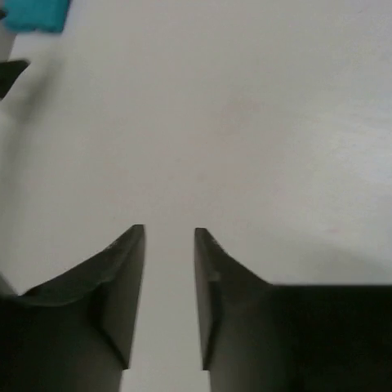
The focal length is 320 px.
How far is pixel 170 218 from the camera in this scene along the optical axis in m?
0.37

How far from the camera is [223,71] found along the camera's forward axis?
359 mm

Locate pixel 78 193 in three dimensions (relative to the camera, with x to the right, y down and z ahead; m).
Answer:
(-0.174, -0.003, 0.466)

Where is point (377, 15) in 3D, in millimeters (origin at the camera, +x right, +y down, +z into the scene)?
(156, -155, 281)

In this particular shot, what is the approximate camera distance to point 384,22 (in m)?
0.28

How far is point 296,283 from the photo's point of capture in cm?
28.3

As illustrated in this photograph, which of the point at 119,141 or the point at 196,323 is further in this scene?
the point at 119,141

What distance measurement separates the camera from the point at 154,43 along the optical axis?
42.5cm

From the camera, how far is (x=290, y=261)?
0.949 feet

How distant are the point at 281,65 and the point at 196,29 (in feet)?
0.43

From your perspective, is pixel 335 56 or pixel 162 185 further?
pixel 162 185

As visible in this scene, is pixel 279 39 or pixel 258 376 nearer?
pixel 258 376

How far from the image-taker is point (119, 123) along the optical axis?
0.44m

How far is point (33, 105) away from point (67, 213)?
24.2 cm

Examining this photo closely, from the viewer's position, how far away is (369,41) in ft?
0.93

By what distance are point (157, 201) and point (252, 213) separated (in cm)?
12.1

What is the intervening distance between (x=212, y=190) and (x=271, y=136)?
0.08 meters
